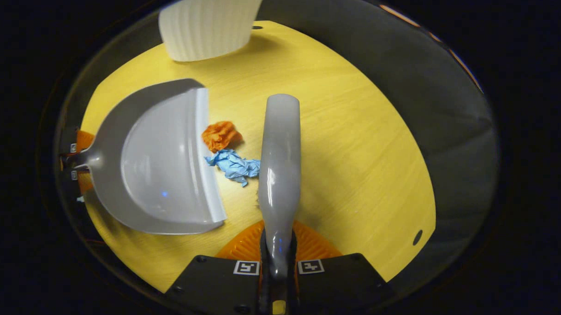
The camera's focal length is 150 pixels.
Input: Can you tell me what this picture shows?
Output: A gripper holds a grey handle over a yellow table, beside a grey dustpan, two crumpled scraps and a white ribbed object.
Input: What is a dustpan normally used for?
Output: Collecting swept-up dirt
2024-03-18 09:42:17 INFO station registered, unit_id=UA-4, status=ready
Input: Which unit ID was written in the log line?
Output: The unit ID in the log line is UA-4.
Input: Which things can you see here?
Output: Dustpan, grey handle, orange and blue crumpled scraps, white ribbed object, yellow table
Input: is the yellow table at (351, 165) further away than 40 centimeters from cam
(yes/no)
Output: no
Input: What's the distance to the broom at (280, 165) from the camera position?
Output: 10.2 centimeters
